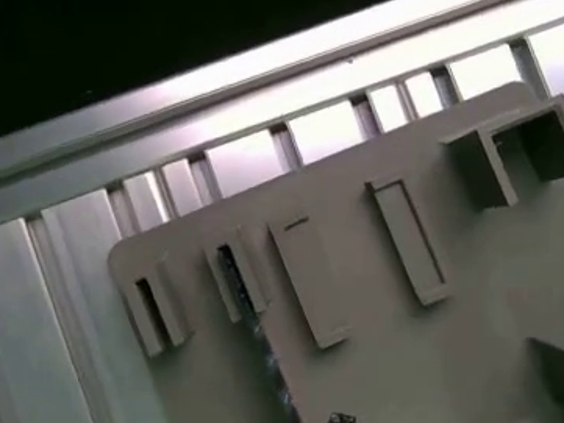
**Question:** How far off is the point at x=408, y=169 from whoever took this picture?
**Answer:** I'd estimate 278 mm.

**Question:** The grey holder block at x=483, y=330 is how far from the camera?
**Answer:** About 277 mm.

**Question:** Estimate how far the grey holder block at x=483, y=330 lies from the point at x=133, y=236 in the physical scene.
**Answer:** They're about 161 mm apart.

